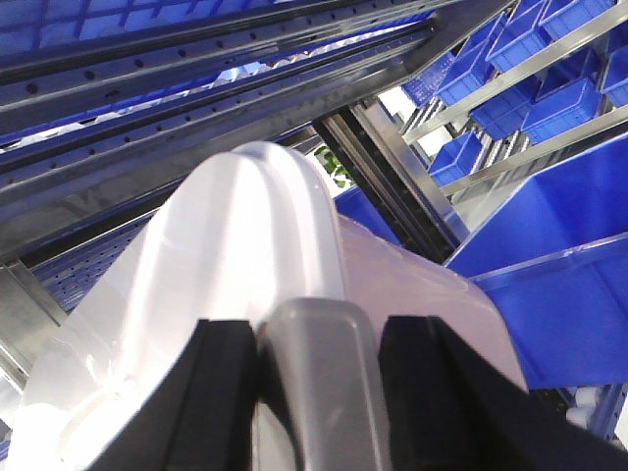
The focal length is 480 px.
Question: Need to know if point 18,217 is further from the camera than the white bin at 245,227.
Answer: Yep.

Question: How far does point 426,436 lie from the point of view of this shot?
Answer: About 3.0in.

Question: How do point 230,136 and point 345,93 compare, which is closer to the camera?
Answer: Point 230,136.

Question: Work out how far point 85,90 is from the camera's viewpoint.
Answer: About 14.4in.

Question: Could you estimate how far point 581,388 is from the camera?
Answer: About 25.6in.

